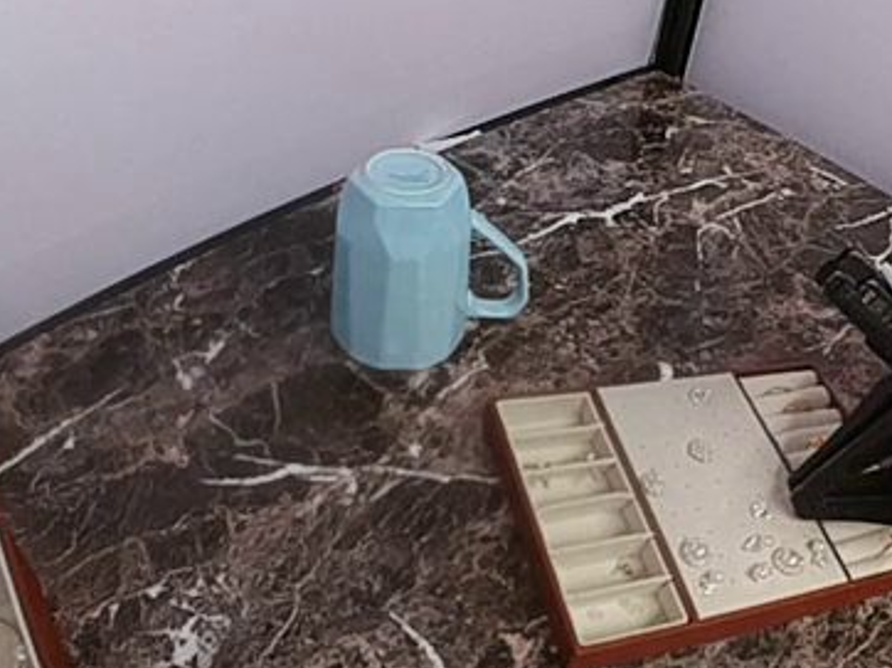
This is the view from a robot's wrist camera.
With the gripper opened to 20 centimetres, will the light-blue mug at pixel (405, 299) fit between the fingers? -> Yes
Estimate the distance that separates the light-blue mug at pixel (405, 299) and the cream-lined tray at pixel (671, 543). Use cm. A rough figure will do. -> 19 centimetres
